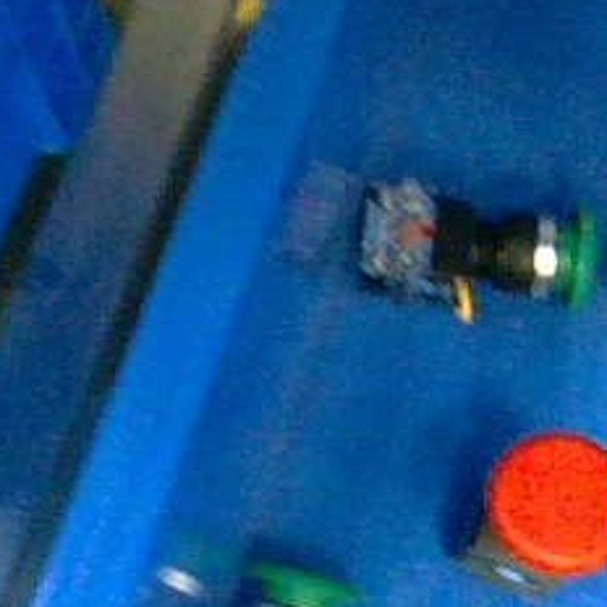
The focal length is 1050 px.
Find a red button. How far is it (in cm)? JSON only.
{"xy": [553, 501], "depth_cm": 26.2}
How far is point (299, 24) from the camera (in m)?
0.214
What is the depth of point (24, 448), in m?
0.342
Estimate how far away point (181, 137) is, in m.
0.383
